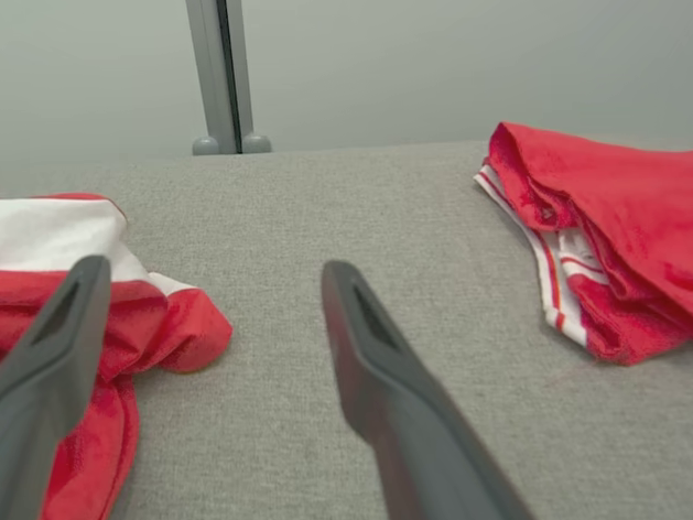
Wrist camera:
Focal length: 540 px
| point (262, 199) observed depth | 37.8 cm. |
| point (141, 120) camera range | 70.2 cm. |
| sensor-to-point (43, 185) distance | 40.3 cm. |
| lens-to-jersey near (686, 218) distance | 30.7 cm. |
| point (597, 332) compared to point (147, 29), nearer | Point (597, 332). |
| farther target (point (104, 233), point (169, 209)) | Point (169, 209). |
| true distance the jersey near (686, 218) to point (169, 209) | 29.6 cm. |
